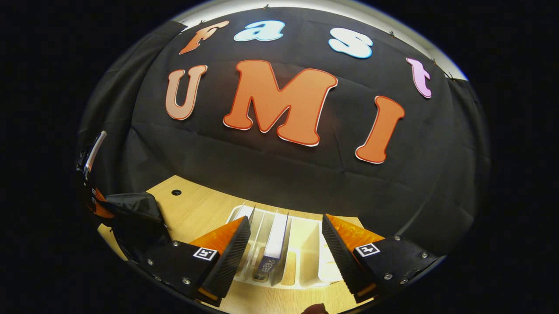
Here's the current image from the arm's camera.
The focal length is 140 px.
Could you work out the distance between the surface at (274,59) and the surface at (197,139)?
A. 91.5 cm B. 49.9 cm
B. 49.9 cm
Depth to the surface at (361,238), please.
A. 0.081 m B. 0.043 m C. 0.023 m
A. 0.081 m
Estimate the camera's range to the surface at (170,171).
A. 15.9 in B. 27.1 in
B. 27.1 in
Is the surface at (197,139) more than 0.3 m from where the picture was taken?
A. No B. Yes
B. Yes
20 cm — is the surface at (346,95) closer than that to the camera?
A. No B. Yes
A. No
